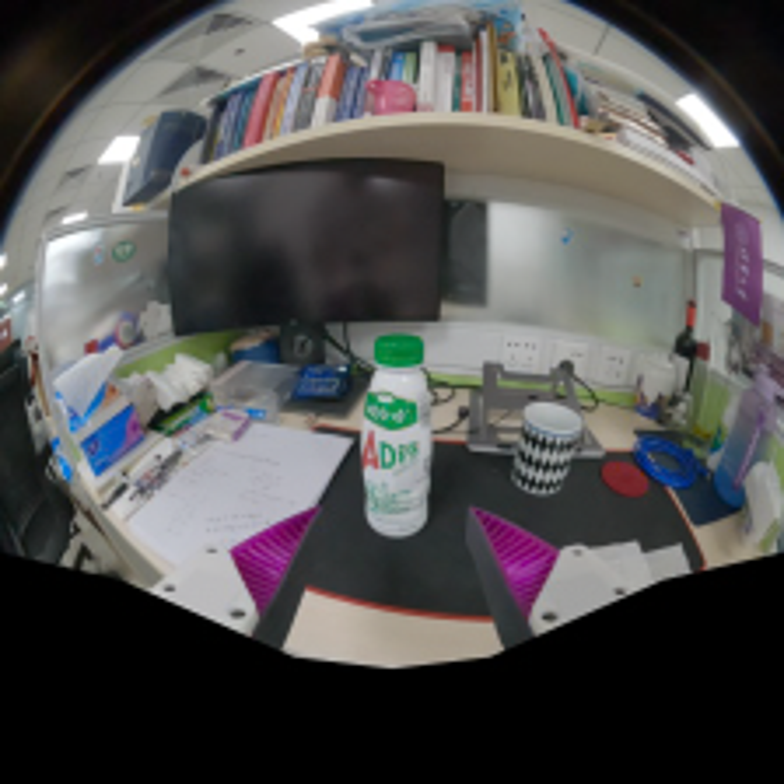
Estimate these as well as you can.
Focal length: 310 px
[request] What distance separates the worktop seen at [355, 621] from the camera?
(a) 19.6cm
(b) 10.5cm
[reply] (a)
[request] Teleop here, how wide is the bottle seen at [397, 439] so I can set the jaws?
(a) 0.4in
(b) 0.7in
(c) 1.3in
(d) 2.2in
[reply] (d)
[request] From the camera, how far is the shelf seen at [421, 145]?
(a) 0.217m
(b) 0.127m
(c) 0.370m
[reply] (c)
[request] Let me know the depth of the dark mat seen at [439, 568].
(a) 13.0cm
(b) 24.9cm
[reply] (b)
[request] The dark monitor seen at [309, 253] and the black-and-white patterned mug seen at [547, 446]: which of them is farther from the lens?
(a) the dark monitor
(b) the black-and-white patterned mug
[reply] (a)
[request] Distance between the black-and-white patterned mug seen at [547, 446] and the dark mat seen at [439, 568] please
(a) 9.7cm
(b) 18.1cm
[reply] (b)
